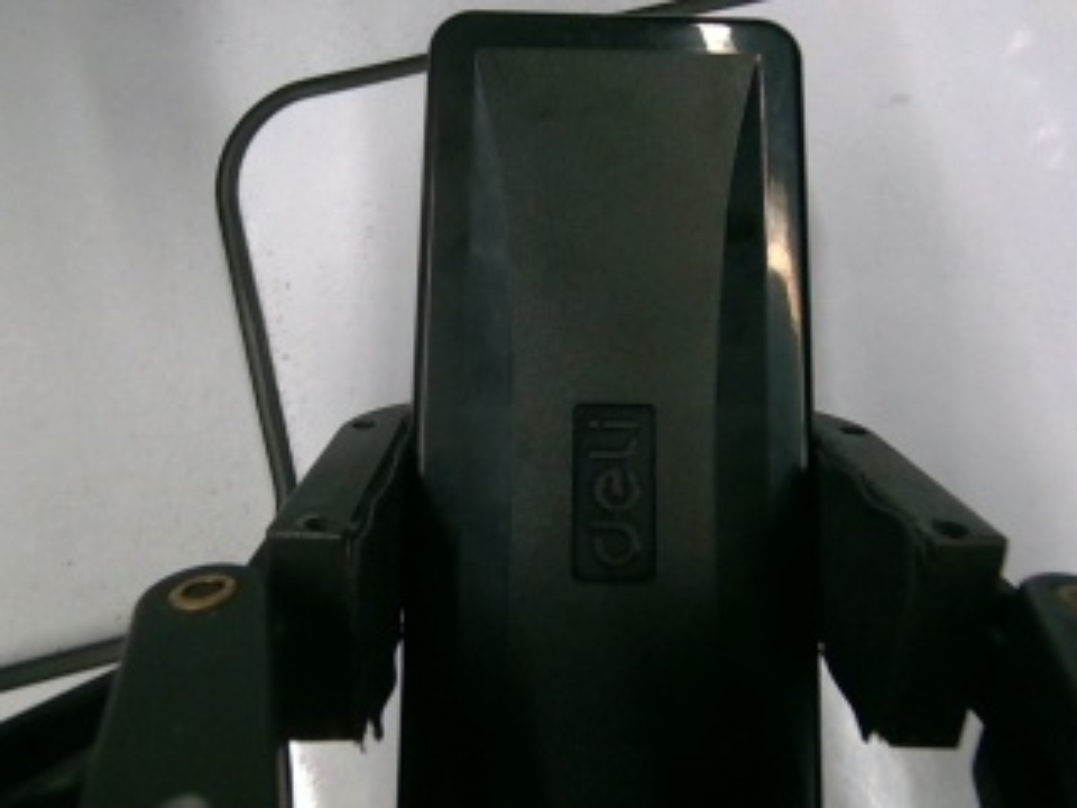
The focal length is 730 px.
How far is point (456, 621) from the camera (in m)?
0.08
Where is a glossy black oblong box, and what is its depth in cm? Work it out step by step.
Position in the image: (610, 634)
Endpoints: (415, 410), (806, 410)
Size in the image = 806 − 415 = 391 px
Physical size ≈ 4.2 cm
Distance from the camera = focal length × physical size ÷ size in the image = 730 × 4.2 ÷ 391 = 7.8 cm
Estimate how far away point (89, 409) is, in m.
0.12
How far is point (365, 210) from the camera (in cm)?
12.2
